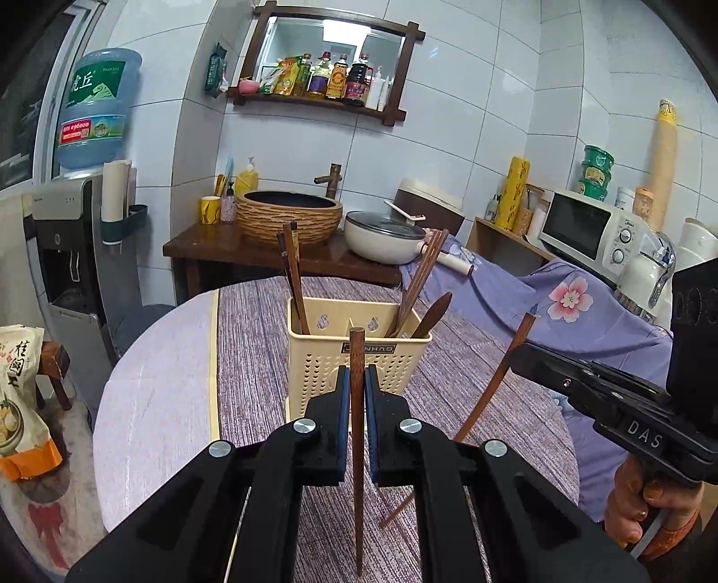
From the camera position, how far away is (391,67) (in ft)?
2.910

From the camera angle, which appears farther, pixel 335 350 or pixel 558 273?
pixel 558 273

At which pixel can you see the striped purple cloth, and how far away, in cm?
(251,341), 43.5 cm

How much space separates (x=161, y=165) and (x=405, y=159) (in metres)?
0.997

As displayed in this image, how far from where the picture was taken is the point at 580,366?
0.109 meters

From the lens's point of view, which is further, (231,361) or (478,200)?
(478,200)

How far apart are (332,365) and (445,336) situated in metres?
0.388

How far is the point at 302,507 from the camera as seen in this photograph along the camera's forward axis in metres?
0.221

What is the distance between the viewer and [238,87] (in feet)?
2.589

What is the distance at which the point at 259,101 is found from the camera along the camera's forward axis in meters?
0.900

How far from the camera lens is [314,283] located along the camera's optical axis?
0.671 metres

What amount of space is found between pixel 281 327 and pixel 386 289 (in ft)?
1.098

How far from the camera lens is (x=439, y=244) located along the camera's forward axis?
316 millimetres

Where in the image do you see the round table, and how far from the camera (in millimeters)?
(153,404), 268 millimeters

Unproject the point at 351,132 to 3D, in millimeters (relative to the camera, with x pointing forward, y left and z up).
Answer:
(1033, 33, 730)

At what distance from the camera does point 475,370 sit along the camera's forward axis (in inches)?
19.19

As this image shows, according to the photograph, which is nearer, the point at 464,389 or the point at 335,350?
the point at 335,350

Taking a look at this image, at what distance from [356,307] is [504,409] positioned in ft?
1.059

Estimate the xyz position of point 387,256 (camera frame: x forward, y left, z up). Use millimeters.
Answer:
(863, -89, 142)
